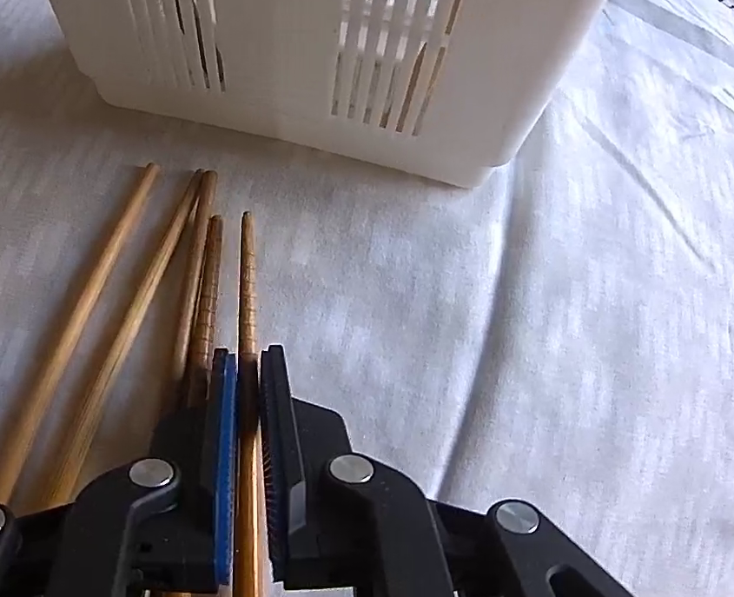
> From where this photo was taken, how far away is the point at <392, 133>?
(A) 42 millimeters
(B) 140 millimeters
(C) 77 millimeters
(B) 140 millimeters
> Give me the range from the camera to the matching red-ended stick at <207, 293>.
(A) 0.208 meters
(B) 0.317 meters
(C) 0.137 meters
(C) 0.137 meters
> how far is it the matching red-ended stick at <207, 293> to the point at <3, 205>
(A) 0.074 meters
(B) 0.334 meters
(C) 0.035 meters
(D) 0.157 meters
(A) 0.074 meters
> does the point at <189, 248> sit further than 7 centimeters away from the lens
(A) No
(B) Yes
(B) Yes
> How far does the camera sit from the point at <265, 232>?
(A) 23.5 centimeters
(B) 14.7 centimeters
(B) 14.7 centimeters
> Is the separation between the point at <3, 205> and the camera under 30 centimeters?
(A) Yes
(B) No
(A) Yes
